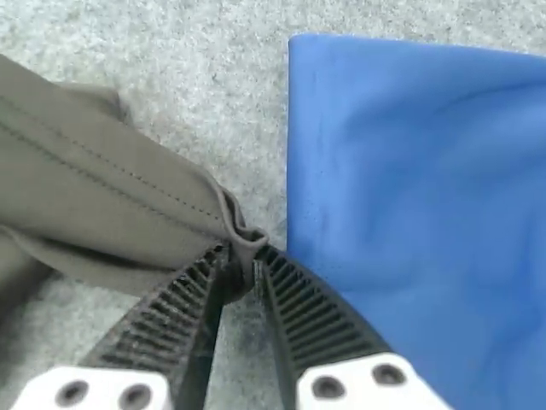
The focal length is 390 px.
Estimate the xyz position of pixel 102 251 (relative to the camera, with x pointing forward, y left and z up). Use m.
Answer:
(0.126, 0.053, -0.017)

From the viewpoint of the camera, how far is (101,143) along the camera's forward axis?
0.13 m

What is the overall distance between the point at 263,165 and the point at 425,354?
8.2 cm

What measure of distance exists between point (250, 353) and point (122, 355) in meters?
0.06

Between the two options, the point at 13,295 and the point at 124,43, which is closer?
the point at 13,295

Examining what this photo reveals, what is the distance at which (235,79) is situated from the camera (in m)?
0.15

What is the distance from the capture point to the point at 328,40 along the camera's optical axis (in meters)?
0.14

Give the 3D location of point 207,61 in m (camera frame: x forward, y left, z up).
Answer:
(0.154, 0.024, 0.055)

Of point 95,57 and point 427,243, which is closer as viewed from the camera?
point 427,243

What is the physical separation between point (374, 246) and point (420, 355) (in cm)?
3.3

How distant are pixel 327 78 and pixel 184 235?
0.07 m

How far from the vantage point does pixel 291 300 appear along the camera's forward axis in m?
0.10

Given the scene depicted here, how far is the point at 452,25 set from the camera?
0.17 metres

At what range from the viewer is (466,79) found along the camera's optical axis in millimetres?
136

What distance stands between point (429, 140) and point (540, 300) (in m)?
0.07

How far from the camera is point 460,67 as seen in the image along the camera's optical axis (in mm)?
136

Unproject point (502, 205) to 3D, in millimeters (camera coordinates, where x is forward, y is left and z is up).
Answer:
(135, -81, -2)

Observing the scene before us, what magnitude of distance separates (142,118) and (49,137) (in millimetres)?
33

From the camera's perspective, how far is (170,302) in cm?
9.9

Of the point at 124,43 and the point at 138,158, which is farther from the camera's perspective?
the point at 124,43

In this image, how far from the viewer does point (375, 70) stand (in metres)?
0.14
